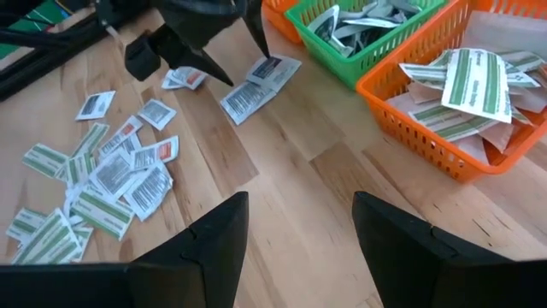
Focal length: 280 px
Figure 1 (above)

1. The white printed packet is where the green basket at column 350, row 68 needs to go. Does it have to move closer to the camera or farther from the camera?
farther
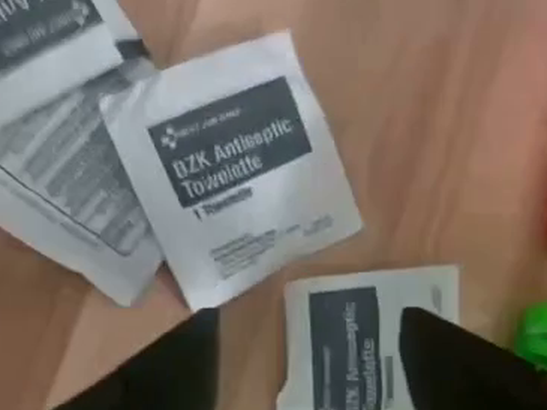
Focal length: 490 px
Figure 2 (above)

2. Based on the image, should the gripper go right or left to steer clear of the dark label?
right
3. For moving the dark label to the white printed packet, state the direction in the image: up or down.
down
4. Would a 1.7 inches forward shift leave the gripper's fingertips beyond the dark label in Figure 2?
yes
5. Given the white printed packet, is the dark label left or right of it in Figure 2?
left
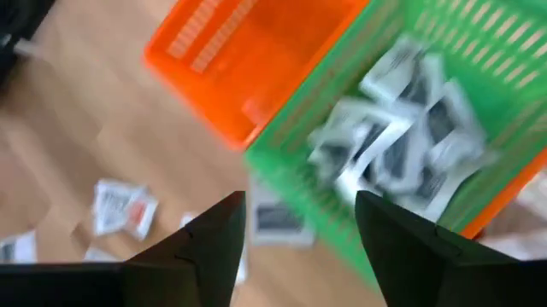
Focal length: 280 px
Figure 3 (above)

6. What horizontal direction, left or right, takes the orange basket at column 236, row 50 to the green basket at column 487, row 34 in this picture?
right
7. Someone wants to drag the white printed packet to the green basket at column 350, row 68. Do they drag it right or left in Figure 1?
right
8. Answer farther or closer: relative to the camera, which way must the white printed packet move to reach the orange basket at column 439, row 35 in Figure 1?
closer
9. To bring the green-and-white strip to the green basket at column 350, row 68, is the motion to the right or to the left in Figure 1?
right
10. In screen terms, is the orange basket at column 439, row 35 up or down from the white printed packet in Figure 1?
up
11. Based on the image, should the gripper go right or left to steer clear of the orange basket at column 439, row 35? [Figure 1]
left
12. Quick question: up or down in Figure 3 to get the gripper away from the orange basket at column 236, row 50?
down
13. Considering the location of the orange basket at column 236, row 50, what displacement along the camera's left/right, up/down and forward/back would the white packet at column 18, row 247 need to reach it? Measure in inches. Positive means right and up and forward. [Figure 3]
[10, 7, -2]
